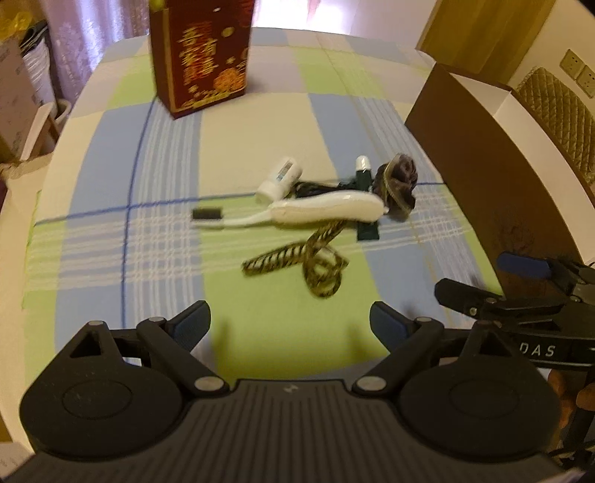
[request] Checking: how far is point (277, 201) from my camera right now? Report lengths in mm.
[reply] 243 mm
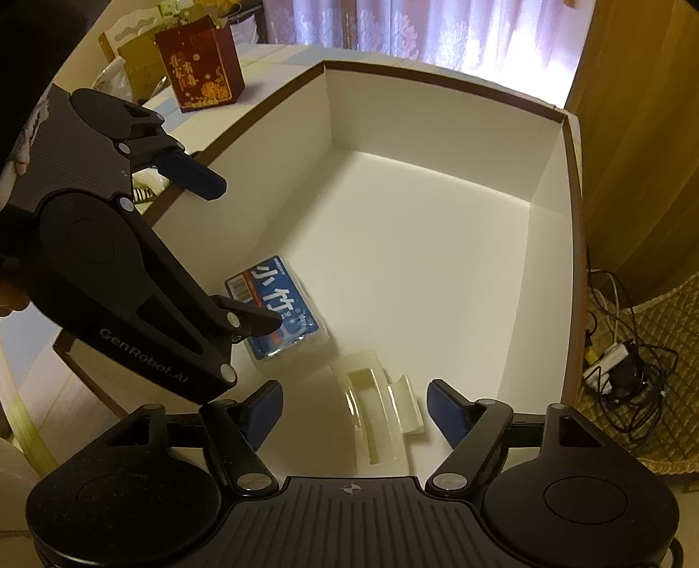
[request] Checking: how far is point (112, 180) from my camera right now? Report lengths in mm.
[reply] 102 mm
